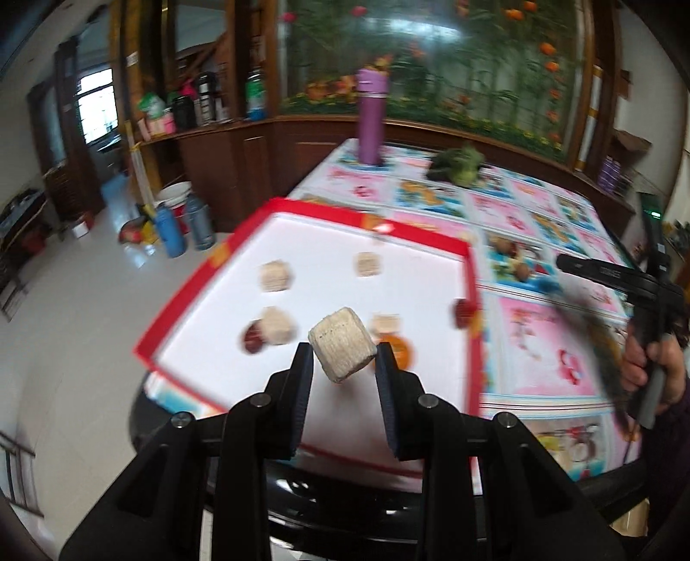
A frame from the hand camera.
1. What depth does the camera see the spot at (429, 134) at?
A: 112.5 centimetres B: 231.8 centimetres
A
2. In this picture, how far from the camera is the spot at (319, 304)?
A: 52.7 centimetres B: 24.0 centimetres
B
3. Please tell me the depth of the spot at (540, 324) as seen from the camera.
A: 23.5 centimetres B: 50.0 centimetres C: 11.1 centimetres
A
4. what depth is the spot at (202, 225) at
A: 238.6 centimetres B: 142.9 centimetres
B
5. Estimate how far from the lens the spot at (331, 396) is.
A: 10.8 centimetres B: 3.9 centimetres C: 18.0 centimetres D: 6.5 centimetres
C
